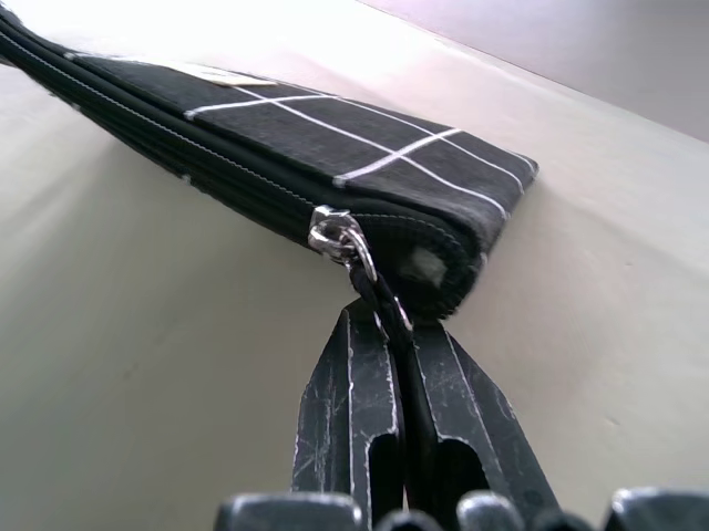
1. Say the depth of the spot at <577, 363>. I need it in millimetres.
137
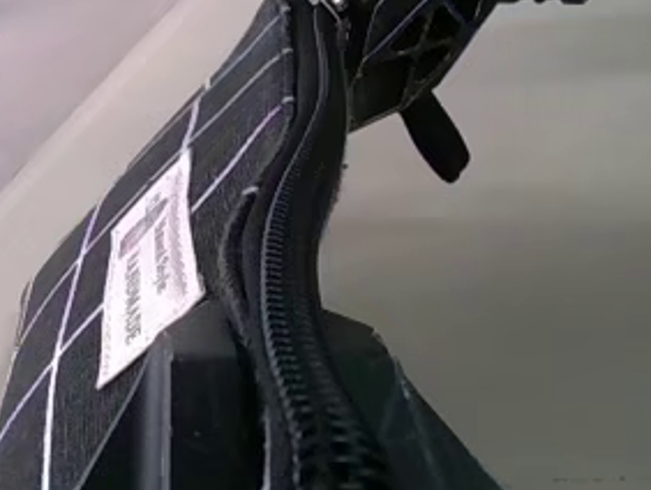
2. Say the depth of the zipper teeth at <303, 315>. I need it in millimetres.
79
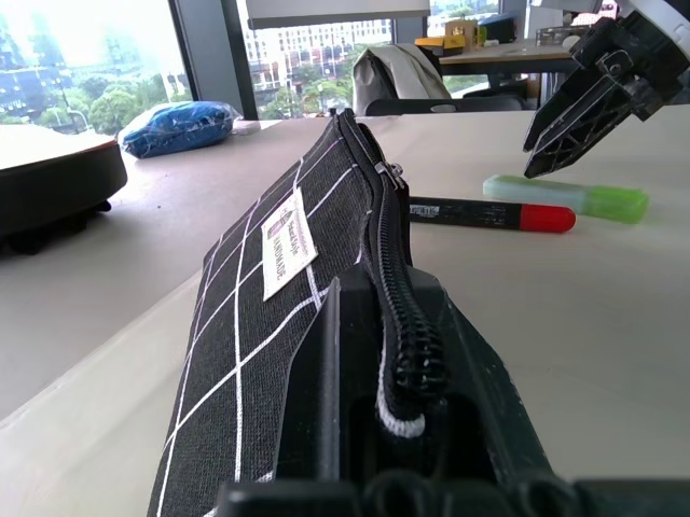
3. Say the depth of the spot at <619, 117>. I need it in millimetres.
254
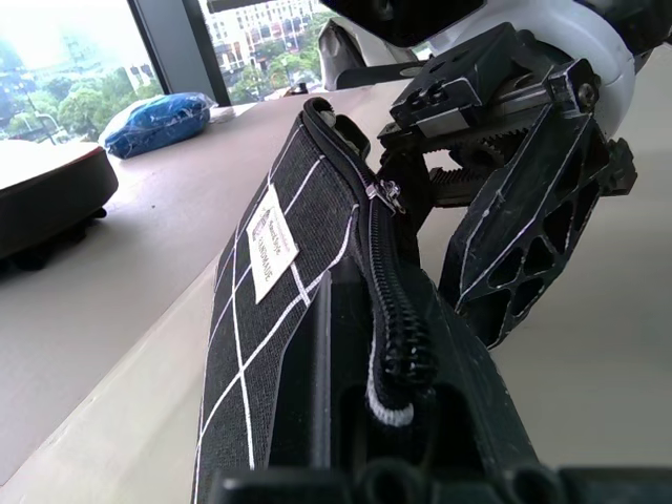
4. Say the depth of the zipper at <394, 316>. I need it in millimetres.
68
